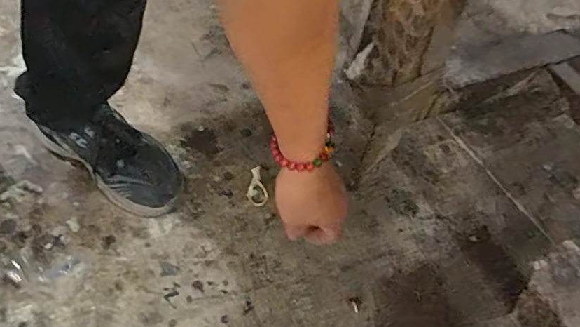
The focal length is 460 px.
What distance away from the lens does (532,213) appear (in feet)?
2.35

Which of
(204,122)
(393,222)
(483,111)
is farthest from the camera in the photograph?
(483,111)

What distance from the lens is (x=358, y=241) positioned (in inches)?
24.83

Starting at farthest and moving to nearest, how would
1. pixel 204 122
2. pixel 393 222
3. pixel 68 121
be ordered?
pixel 204 122
pixel 393 222
pixel 68 121

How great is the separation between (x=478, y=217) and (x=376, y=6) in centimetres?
34.8

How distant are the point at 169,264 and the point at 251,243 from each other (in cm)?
11.1

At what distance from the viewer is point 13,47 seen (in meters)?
0.78

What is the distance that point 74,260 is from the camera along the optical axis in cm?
55.0

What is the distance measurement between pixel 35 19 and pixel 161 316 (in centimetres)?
36.7

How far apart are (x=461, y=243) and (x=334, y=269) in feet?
0.60

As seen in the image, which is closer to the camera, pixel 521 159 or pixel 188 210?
pixel 188 210

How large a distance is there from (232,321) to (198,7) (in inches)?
24.72

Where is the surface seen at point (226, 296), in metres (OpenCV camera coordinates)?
(-0.081, 0.163, 0.562)

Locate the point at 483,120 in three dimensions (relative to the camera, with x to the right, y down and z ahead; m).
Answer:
(0.309, -0.071, 0.813)

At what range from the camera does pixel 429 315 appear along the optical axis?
23.06 inches

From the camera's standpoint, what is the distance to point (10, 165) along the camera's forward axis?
62.0 centimetres

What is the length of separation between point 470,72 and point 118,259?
1.641 ft

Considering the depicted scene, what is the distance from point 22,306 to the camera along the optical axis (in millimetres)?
506

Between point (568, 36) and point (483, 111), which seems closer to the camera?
point (568, 36)

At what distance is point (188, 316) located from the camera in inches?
21.17

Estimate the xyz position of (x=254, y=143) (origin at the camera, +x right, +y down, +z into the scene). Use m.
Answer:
(-0.059, -0.031, 0.717)

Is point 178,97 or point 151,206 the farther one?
point 178,97

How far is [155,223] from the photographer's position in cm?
60.4
